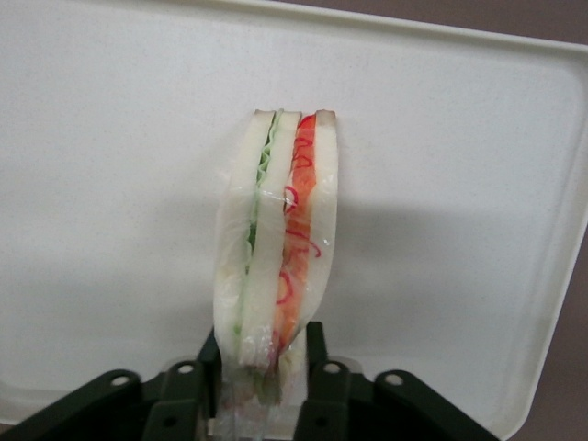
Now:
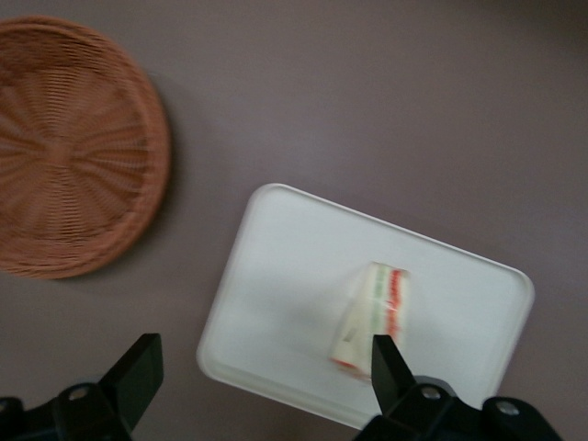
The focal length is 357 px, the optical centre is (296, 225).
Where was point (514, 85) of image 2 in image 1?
out of view
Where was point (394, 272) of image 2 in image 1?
[303, 122]
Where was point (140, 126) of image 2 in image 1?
out of view
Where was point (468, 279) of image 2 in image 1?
[471, 100]
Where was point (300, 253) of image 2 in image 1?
[90, 129]
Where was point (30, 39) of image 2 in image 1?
out of view
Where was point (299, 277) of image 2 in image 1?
[107, 182]
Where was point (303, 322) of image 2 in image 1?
[148, 273]
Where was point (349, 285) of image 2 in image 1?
[217, 174]
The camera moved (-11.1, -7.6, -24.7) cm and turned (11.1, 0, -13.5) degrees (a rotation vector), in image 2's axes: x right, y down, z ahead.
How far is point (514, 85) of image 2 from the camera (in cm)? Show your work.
In image 1: out of view, so can't triangulate
Depth by eye ≈ 44.6 cm
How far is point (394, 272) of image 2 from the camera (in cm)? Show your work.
In image 1: (303, 122)
Lens distortion: small
Corrected for the turn = (303, 122) rotated by (-11.1, 0, 13.5) degrees = (318, 197)
Parallax in x = 318 - 394 = -76 px
Pixels from centre = 318 - 296 = 22 px
Depth = (focal length × move right - pixels from centre × move ahead) / parallax = (357 × (-11.1) - 22 × (-24.7)) / (-76) = (-3962.7 - (-543.4)) / (-76) = -3419.3 / (-76) = 45.0 cm
